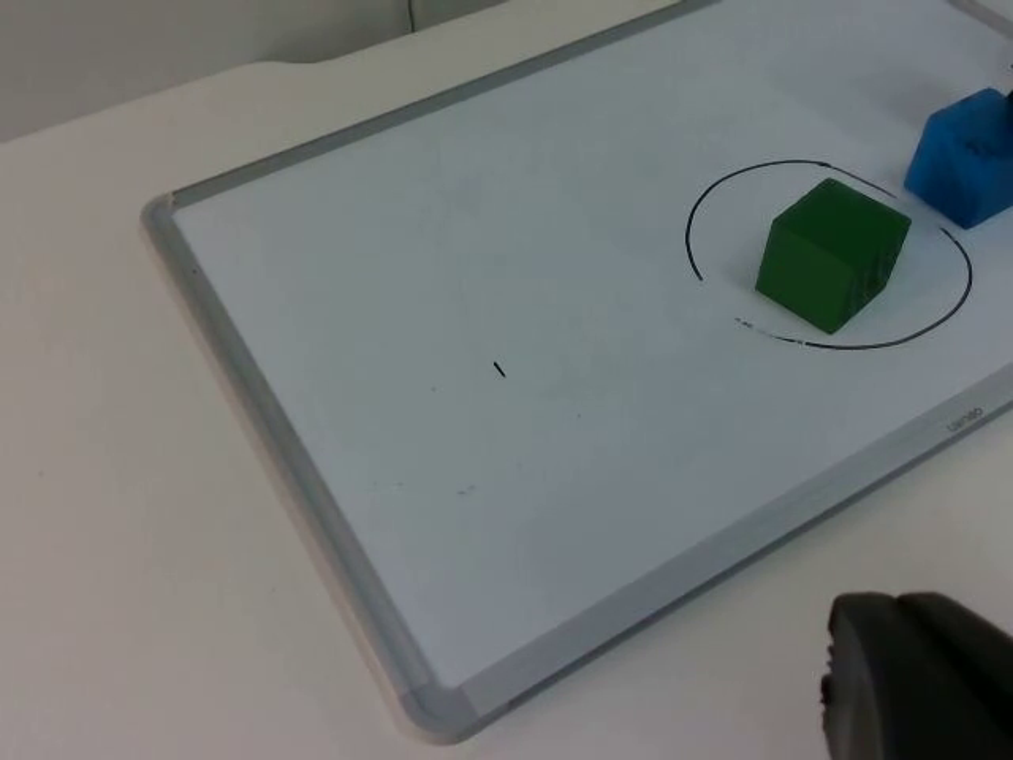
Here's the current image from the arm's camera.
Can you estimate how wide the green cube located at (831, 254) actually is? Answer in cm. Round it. 7 cm
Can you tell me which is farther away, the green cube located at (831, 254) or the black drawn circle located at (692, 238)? That's the black drawn circle.
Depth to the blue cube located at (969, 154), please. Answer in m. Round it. Depth: 0.55 m.
